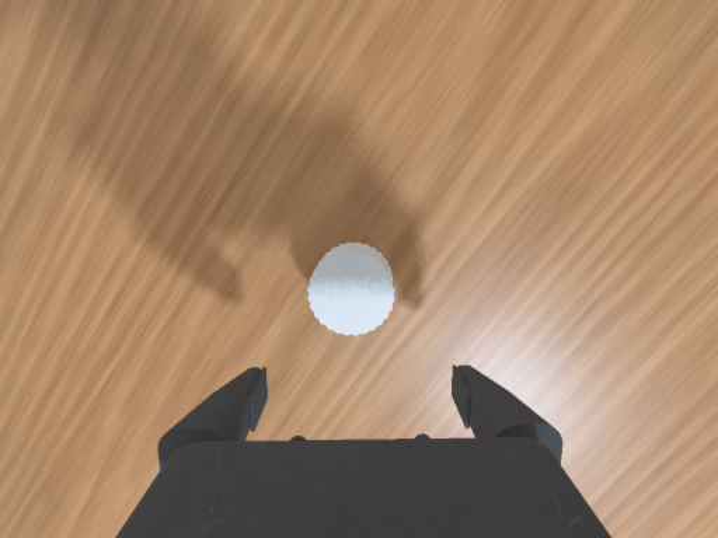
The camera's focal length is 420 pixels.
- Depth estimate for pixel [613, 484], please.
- 22.1 centimeters
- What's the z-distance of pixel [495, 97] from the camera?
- 18.1 centimeters
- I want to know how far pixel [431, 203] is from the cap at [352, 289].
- 5.4 centimeters
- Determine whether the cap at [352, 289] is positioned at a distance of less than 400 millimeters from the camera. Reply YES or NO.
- YES
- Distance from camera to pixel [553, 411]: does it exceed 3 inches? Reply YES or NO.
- YES
